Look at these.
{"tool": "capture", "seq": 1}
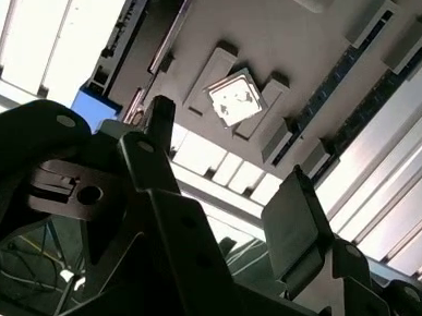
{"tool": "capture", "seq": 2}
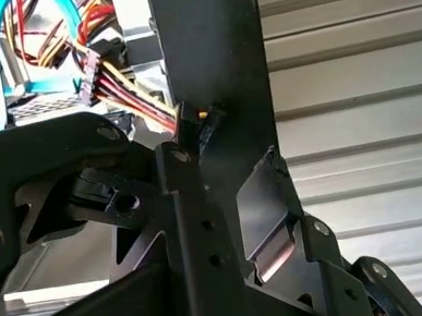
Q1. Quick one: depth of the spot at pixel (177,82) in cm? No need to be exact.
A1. 16 centimetres

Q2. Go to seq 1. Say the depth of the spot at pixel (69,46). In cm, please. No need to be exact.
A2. 34 centimetres

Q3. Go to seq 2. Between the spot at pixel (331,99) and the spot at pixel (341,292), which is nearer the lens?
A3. the spot at pixel (341,292)

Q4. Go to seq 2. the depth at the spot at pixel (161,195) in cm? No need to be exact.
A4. 11 centimetres

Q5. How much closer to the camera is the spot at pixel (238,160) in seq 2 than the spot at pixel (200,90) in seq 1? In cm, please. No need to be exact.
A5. 17 centimetres

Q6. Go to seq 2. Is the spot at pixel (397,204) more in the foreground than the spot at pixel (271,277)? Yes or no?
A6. no

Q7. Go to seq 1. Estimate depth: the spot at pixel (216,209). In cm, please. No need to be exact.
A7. 41 centimetres

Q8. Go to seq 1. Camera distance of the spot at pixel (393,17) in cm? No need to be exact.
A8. 30 centimetres

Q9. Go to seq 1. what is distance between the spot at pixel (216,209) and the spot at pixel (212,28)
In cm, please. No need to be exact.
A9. 17 centimetres

